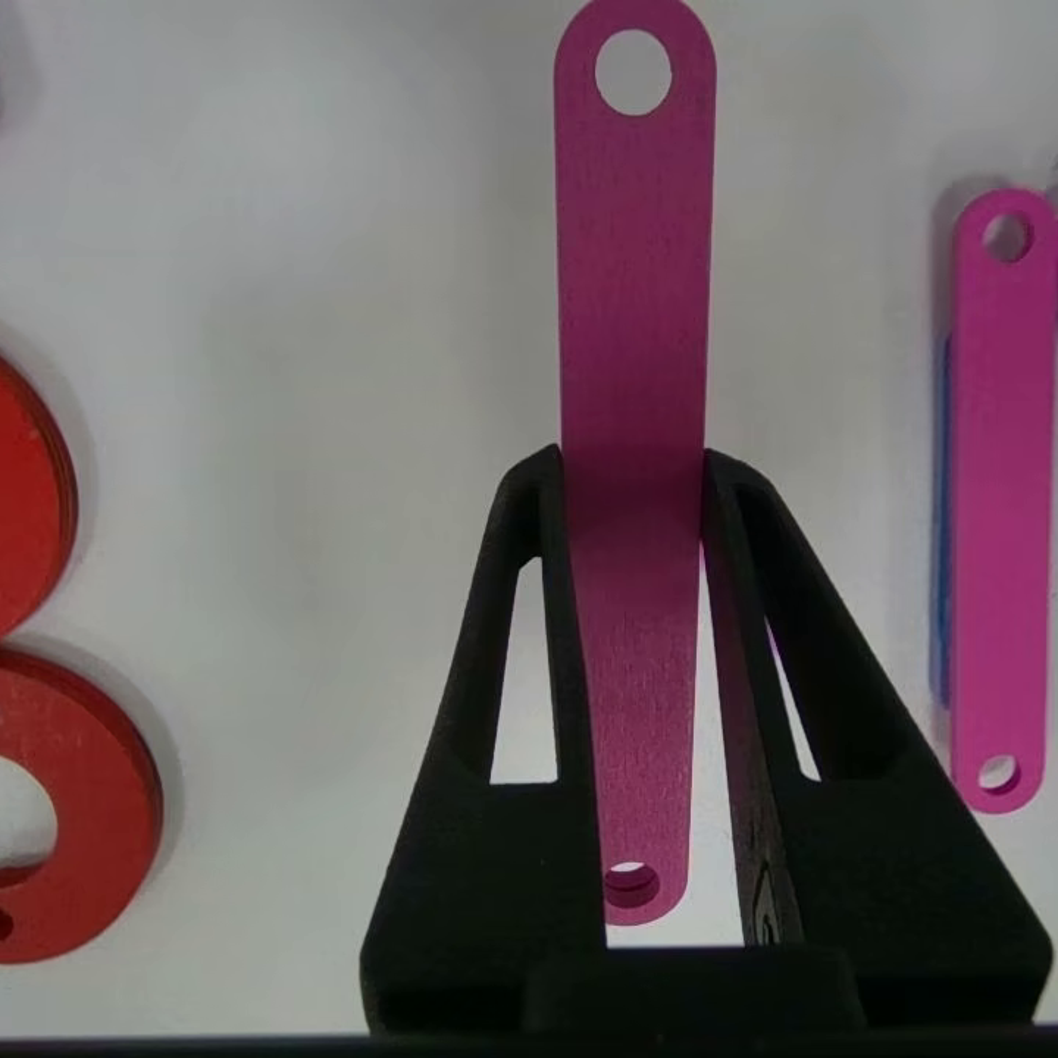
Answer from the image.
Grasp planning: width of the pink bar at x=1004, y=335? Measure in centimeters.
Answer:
roughly 2.1 cm
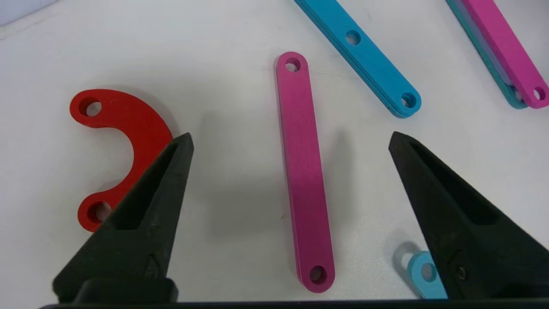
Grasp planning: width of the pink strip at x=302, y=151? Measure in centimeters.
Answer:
roughly 1.9 cm
